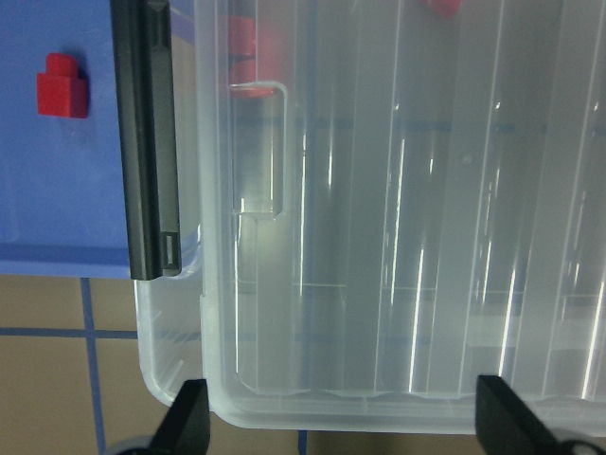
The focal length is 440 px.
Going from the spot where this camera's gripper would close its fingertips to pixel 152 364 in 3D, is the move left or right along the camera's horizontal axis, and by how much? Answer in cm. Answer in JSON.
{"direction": "left", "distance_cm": 12.3}

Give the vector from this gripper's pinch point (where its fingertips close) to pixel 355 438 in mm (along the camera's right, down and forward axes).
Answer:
(47, 192, 364)

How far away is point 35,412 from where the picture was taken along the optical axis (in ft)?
1.689

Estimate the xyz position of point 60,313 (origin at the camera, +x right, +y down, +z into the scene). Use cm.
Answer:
(-27.2, 9.3, 48.6)

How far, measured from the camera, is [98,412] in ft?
1.690

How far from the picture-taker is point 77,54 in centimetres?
42.5

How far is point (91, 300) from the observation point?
48.2 centimetres

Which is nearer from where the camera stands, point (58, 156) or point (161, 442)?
point (161, 442)

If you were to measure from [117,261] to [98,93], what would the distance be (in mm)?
168

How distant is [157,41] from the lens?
261mm

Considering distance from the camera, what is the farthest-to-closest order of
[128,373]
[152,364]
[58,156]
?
[128,373], [58,156], [152,364]

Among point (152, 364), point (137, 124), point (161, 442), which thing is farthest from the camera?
point (152, 364)

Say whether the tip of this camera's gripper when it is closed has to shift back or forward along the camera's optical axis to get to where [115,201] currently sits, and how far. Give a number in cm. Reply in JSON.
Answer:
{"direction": "forward", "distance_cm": 29.6}

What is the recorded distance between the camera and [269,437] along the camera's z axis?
0.524 m

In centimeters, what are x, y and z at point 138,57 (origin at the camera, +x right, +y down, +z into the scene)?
(-9.8, -10.1, 25.8)

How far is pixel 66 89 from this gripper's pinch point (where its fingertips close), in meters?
0.383

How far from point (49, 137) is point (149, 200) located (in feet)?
0.783

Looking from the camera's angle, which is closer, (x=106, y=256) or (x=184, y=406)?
(x=184, y=406)

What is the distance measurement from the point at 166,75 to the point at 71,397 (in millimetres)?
423

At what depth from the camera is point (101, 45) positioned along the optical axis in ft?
1.390

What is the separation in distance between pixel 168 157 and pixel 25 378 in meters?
0.394

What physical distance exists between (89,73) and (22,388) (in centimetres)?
36.5

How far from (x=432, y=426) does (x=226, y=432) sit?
0.294 metres

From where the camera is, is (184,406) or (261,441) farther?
(261,441)

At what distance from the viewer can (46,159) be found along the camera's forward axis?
44.7cm

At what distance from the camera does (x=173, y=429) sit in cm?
11.4

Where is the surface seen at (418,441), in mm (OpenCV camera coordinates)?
(136, 254, 525)
